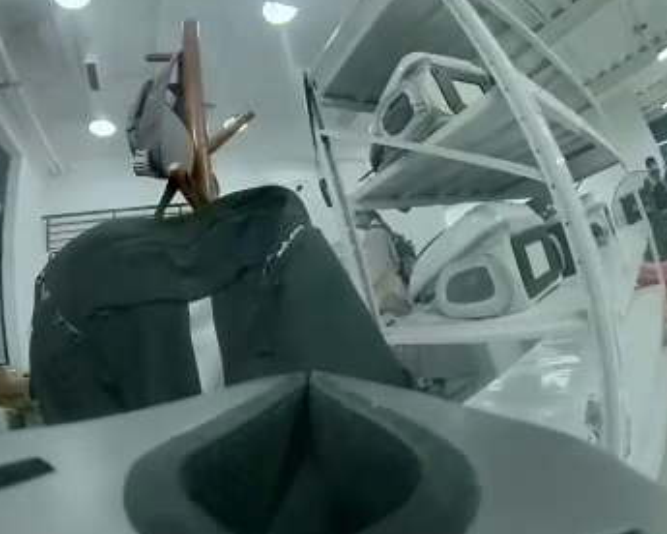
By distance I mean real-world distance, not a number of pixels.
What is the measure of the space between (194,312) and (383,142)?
1.993 ft

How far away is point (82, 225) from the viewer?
447.8 cm

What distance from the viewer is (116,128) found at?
166.17 inches

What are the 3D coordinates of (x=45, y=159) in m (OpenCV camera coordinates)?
(-5.555, -1.939, 3.845)

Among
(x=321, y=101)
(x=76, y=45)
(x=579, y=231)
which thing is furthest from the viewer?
(x=76, y=45)

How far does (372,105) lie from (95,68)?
14.868ft

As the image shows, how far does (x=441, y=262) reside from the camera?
688mm

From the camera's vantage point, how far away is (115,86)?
3336 millimetres

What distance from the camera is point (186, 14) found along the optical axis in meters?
2.763

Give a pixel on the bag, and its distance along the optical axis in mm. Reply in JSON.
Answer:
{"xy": [174, 306], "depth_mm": 248}

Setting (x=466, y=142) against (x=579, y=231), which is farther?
(x=466, y=142)

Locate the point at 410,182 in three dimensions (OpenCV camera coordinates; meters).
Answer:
(0.242, -0.256, 0.866)

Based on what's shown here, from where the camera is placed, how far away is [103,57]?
2.795m

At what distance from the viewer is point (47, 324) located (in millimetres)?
174

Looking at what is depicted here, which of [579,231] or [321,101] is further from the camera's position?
[321,101]

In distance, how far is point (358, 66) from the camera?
0.818 m

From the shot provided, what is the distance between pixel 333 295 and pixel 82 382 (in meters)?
0.210

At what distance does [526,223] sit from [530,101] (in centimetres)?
32.4
